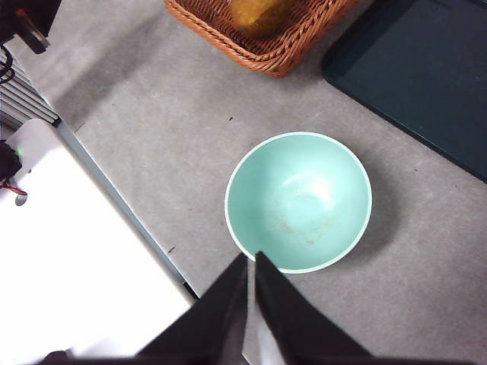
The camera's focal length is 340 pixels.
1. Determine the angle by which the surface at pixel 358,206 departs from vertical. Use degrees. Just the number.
30
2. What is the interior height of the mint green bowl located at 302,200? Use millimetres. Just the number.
51
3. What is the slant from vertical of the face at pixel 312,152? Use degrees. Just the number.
23
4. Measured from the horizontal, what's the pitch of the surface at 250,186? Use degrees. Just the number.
64
